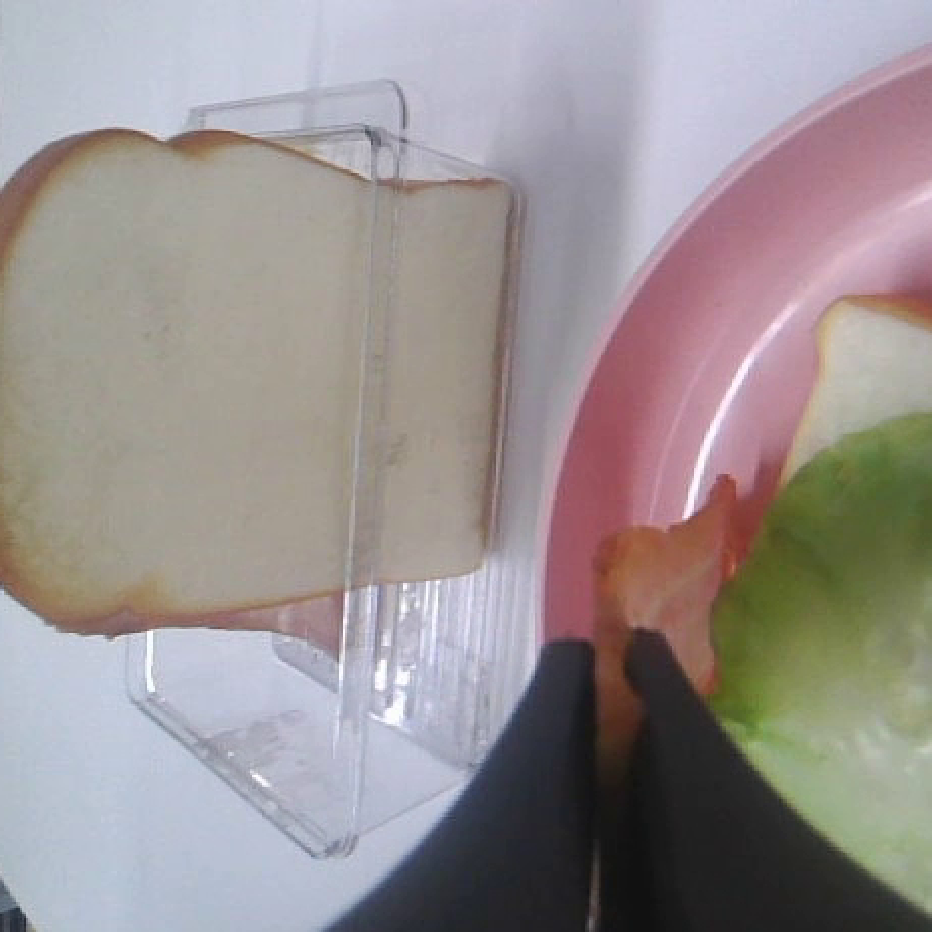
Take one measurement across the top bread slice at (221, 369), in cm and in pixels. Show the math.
Real span ~ 10.0 cm
Opposite edges: (204, 625), (237, 136)
Span in pixels = sqrt((237 - 204)**2 + (625 - 136)**2) = 490 px
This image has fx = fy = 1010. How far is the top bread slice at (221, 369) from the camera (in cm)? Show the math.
Depth = focal length * real span / span in pixels = 1010 * 10.0 / 490 = 20.6 cm
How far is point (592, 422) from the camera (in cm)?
21.6
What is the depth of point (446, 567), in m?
0.267
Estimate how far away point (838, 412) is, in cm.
17.9
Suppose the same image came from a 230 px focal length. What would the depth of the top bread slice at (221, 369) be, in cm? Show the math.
Depth = focal length * real span / span in pixels = 230 * 10.0 / 490 = 4.7 cm
